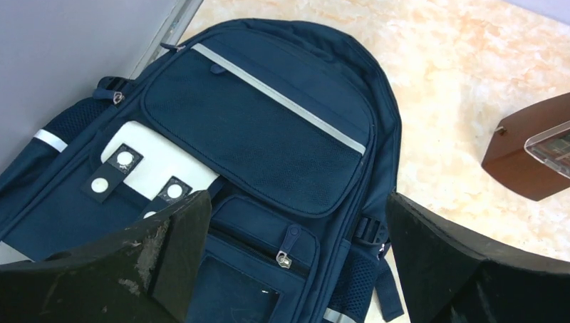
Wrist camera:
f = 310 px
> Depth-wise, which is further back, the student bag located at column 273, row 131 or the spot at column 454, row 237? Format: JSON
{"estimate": "student bag located at column 273, row 131"}
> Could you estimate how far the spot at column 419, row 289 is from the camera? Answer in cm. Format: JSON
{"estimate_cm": 10.5}
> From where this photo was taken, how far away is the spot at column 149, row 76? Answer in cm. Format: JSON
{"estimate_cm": 35.4}
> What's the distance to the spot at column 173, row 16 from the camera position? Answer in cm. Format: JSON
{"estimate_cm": 48.6}
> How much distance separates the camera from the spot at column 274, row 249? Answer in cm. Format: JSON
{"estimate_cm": 28.8}
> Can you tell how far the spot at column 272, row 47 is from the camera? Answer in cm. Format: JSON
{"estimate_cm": 36.3}
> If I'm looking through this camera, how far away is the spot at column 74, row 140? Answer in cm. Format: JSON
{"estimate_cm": 31.9}
